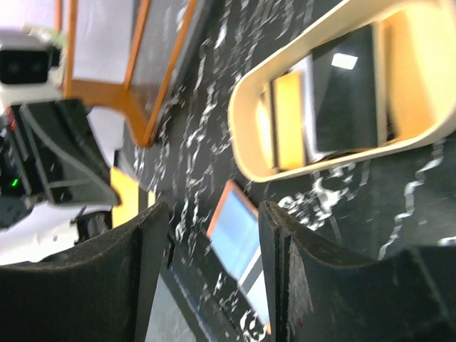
the tan tray at (422, 90) lateral displacement from the fingertips: 13.4 cm to the right
the tan tray at (422, 90) axial distance ahead of gripper: 7.1 cm
